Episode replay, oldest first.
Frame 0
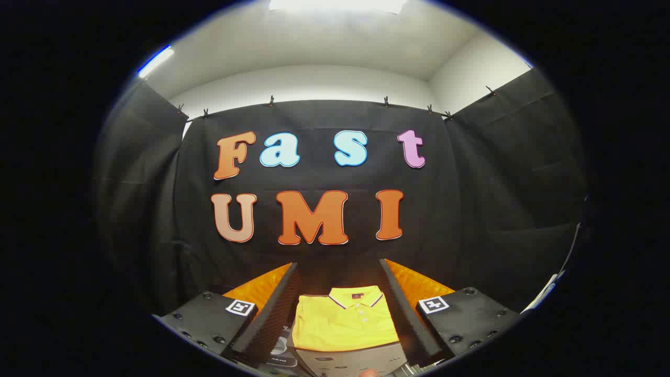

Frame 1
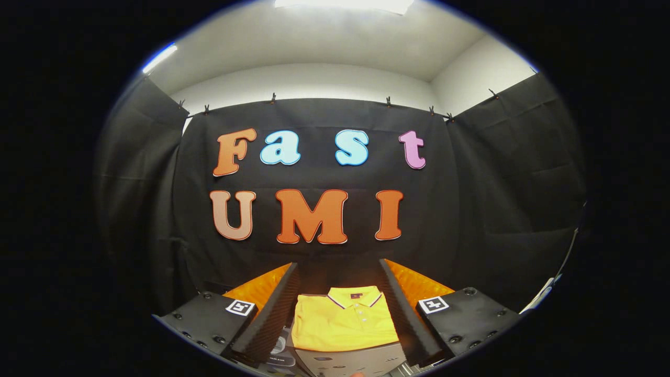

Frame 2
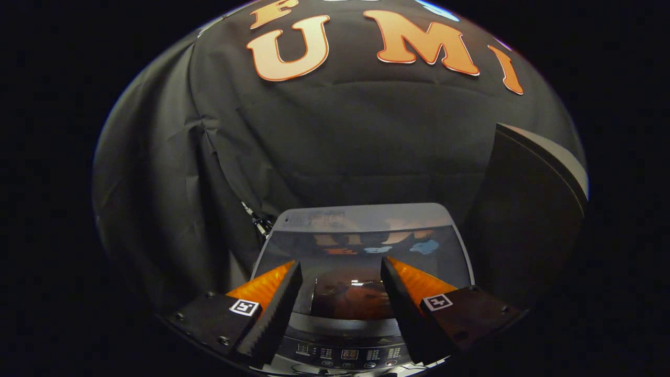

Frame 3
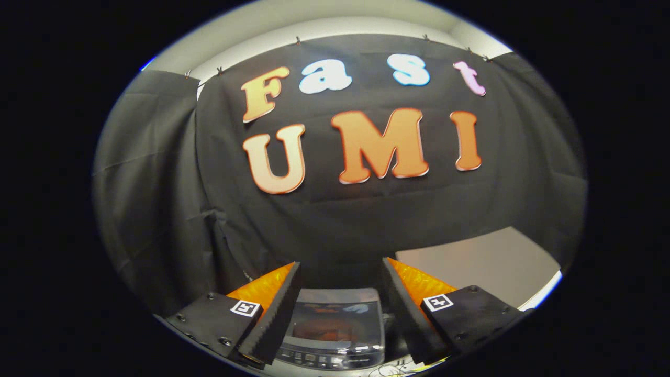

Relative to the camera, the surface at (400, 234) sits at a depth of 69.1 centimeters.
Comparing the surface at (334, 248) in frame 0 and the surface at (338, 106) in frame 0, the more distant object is the surface at (338, 106) in frame 0.
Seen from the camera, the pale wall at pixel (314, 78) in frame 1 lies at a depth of 134.8 centimeters.
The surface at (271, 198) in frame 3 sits 73.4 centimeters from the camera.
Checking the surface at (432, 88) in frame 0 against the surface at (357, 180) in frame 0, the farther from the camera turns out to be the surface at (432, 88) in frame 0.
